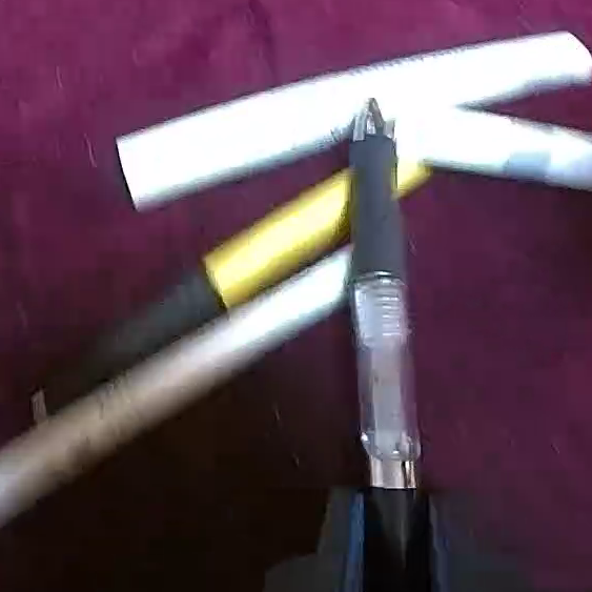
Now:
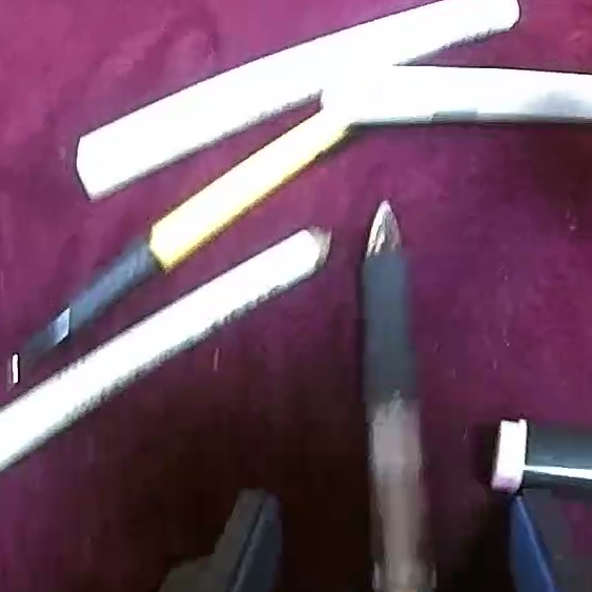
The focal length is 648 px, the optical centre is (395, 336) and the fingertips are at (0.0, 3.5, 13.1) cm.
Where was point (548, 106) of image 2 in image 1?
out of view
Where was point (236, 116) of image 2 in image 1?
[298, 136]
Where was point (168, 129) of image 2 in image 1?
[219, 143]
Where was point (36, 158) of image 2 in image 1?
[59, 144]
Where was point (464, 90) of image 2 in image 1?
[532, 145]
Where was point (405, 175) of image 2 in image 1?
[472, 226]
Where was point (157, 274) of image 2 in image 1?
[210, 311]
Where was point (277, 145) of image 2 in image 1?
[344, 178]
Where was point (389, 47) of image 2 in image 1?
[464, 86]
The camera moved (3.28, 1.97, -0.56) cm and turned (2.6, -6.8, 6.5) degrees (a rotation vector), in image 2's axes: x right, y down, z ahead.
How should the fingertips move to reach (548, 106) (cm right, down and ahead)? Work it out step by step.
Match in image 1: out of view, so can't triangulate
Estimated depth ≈ 16.5 cm
Right of the camera ≈ 4.2 cm
Down from the camera ≈ -6.2 cm
From the fingertips = (right, down, depth) - fingertips = (4.2, -6.2, 16.5) - (0.0, 3.5, 13.1) = (4.2, -9.7, 3.4) cm
If I closed now, would that point be between the fingertips? no
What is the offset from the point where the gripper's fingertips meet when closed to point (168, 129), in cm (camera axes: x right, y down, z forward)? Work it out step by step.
Match in image 1: (219, 143)
Lens distortion: too large to triangulate
Estimated depth ≈ 16.0 cm
Right of the camera ≈ -6.1 cm
Down from the camera ≈ -5.5 cm
From the fingertips = (right, down, depth) - fingertips = (-6.1, -5.5, 16.0) - (0.0, 3.5, 13.1) = (-6.1, -9.0, 2.9) cm
If I closed now, would that point be between the fingertips? no
